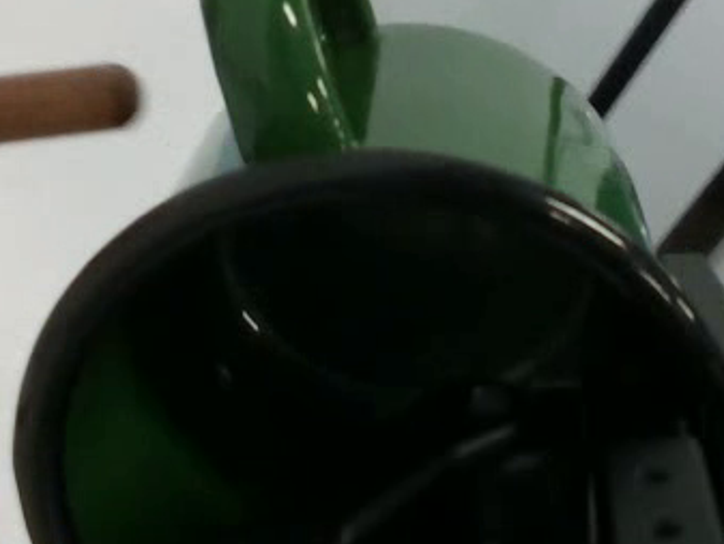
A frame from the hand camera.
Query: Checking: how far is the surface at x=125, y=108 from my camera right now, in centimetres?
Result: about 17.3cm
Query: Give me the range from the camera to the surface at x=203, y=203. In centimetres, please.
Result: about 14.1cm
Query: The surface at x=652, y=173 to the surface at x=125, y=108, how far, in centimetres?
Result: about 105.9cm
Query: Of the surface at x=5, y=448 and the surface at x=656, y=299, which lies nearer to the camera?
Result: the surface at x=656, y=299
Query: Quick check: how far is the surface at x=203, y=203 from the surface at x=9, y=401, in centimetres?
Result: about 36.5cm
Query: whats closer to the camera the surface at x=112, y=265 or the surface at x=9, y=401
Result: the surface at x=112, y=265
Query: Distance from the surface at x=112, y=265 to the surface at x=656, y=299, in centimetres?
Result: about 6.0cm
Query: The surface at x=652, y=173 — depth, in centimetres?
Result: about 118.6cm
